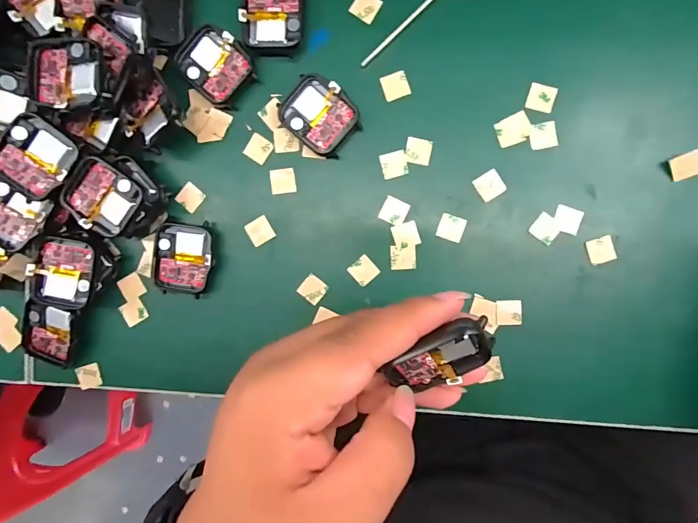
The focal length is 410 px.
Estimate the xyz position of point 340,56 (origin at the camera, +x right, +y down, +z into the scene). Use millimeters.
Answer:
(-5, -127, 251)

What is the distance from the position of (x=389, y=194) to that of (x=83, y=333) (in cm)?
21.8

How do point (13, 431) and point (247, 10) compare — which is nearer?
point (247, 10)

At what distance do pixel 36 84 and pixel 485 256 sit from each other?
27.8cm

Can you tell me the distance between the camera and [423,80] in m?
0.249

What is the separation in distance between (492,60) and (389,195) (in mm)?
102

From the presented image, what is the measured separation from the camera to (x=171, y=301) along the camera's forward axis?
10.61 inches

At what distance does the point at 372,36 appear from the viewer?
25.1cm

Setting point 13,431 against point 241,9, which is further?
point 13,431

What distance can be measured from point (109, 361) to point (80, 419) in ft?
3.402

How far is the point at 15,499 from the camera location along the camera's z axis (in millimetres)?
678

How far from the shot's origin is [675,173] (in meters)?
0.240

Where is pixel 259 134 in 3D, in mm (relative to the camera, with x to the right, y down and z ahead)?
(-57, -81, 257)

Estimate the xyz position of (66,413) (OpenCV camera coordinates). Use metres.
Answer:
(-0.732, 0.395, 1.050)

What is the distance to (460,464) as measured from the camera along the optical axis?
30.3 cm

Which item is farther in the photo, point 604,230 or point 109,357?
point 109,357

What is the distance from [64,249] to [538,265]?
293 mm

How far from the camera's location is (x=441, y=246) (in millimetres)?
255

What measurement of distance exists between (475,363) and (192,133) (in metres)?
0.216

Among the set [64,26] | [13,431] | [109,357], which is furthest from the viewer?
[13,431]

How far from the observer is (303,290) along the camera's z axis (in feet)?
0.854

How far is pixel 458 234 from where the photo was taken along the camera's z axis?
253mm

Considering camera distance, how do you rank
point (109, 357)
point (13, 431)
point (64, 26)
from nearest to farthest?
point (64, 26) < point (109, 357) < point (13, 431)
